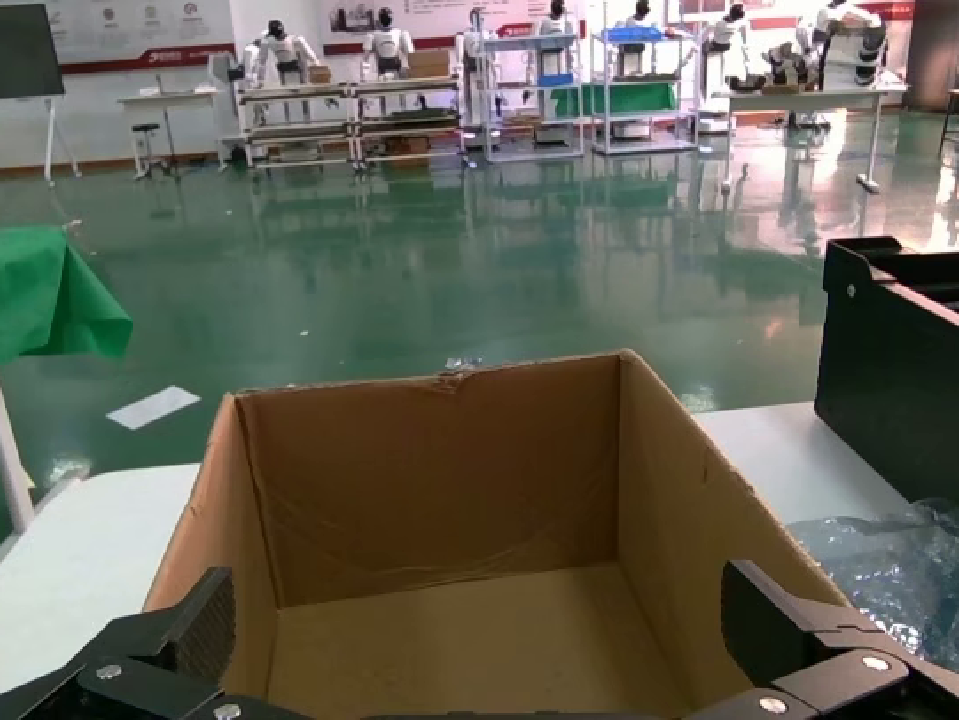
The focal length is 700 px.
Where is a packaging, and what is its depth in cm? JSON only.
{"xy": [500, 538], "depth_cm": 46.5}
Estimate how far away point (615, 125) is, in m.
6.79
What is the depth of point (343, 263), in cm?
401.4
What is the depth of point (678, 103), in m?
6.28
